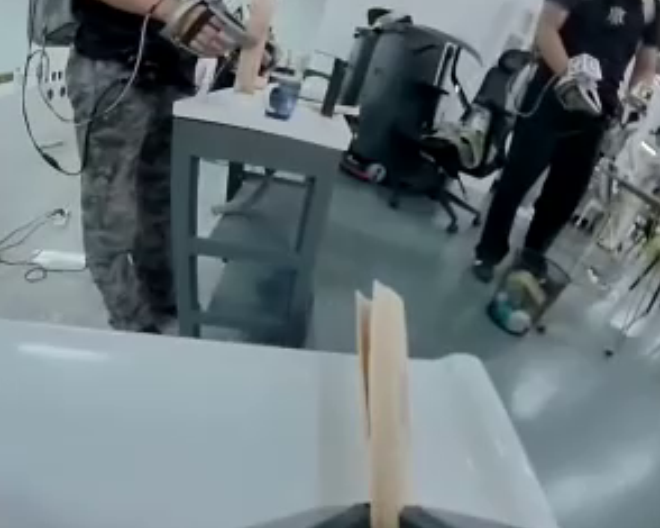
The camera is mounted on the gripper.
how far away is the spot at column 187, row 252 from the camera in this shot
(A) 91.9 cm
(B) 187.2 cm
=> A
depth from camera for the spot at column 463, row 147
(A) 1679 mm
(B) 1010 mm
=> A
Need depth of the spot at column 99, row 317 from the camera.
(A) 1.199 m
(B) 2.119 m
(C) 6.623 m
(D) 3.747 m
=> A
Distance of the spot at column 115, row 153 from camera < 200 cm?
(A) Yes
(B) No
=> A
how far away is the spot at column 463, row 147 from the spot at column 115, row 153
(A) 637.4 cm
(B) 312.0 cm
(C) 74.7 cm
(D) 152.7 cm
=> D
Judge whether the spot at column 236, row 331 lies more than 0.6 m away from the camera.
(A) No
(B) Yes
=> B
